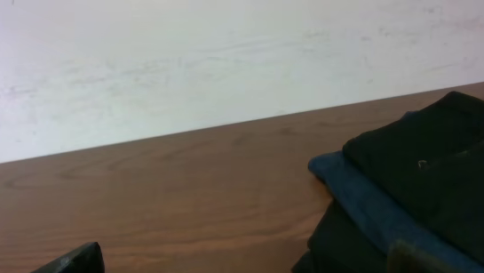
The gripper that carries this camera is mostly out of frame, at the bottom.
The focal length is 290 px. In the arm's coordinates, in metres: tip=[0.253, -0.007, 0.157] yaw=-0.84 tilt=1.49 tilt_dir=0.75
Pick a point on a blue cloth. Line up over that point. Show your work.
Blue cloth: at (385, 223)
Spot straight below the gripper: below the picture
Offset right in the picture ~ 0.114 m
Offset up in the picture ~ 0.147 m
Picture right, in the arm's axes = (cos(yaw), sin(yaw)) = (cos(-0.84), sin(-0.84)) = (0.667, -0.745)
Picture up, in the arm's axes = (-sin(yaw), cos(yaw)) = (0.745, 0.667)
Move = offset right * picture right + offset up * picture up = 0.114 * (0.667, -0.745) + 0.147 * (0.745, 0.667) = (0.186, 0.013) m
New position = tip + move = (0.253, -0.007) + (0.186, 0.013) = (0.439, 0.006) m
Distance to move = sqrt(0.186**2 + 0.013**2) = 0.186 m
Lined up before the move (within 0.02 m)? 0.186 >= 0.02, so no
